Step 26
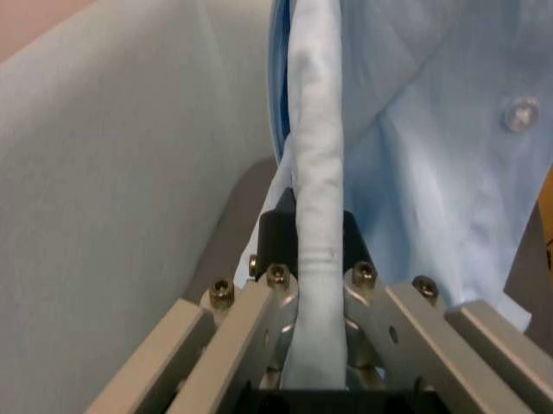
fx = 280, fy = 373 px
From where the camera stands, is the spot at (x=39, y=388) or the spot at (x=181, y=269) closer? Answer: the spot at (x=39, y=388)
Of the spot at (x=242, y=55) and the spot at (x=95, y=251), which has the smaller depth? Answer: the spot at (x=95, y=251)
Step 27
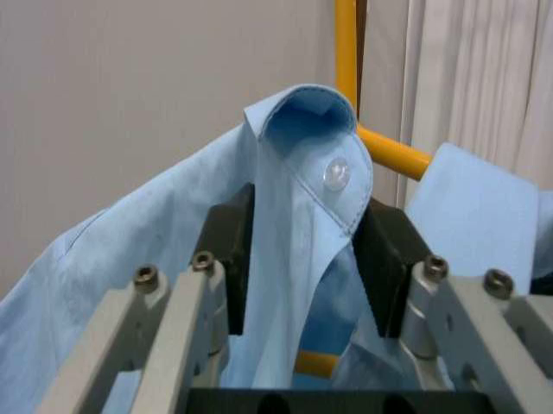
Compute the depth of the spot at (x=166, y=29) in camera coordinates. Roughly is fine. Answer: 538 mm
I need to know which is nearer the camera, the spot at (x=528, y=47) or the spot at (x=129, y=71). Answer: the spot at (x=129, y=71)
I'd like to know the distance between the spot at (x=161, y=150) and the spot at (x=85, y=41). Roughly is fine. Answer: 181 mm
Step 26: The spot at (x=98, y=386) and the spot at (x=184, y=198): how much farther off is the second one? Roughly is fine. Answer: 155 mm
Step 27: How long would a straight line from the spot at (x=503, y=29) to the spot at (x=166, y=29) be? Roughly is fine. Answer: 845 mm
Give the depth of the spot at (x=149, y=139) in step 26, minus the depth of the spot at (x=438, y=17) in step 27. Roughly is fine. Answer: -335 mm
